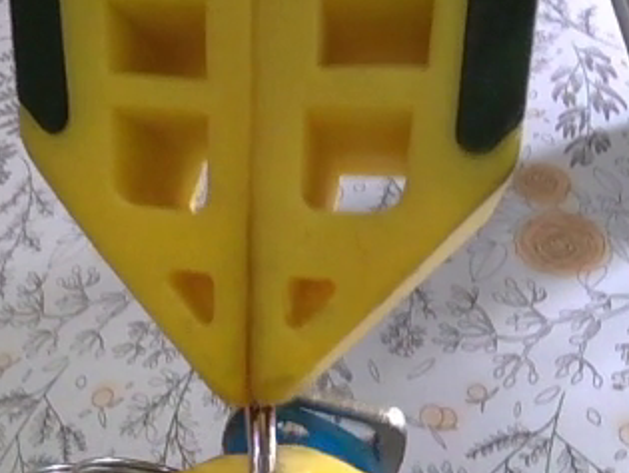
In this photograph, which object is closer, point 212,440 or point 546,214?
point 212,440

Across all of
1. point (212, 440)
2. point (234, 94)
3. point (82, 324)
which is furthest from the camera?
point (82, 324)

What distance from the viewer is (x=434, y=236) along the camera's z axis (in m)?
0.076

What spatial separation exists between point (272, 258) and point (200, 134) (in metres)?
0.016

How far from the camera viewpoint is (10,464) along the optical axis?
0.299m

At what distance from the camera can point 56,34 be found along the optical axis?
76 millimetres

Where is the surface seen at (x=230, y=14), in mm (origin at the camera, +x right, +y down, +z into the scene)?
(-8, -21, 73)

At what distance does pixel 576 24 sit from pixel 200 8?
45.3 cm

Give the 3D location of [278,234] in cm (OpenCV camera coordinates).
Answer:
(-0.4, 0.0, 7.8)

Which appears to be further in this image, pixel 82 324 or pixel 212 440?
pixel 82 324

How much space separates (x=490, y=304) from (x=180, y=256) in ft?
0.885

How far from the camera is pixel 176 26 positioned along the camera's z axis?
7.9cm

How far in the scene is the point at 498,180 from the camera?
7.4 centimetres

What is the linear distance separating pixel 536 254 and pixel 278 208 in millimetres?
293

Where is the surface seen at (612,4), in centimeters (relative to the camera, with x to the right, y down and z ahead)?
(18.7, -14.6, 50.0)

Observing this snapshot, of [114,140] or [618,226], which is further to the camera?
[618,226]

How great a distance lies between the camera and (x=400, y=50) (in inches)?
3.21

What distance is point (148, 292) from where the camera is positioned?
3.21 inches

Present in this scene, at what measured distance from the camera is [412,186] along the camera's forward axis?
0.075 m

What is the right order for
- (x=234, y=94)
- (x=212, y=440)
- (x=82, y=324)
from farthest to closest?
(x=82, y=324)
(x=212, y=440)
(x=234, y=94)

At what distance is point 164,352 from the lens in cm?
33.3

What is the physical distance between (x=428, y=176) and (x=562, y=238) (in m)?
0.300

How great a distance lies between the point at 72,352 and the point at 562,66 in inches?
12.21
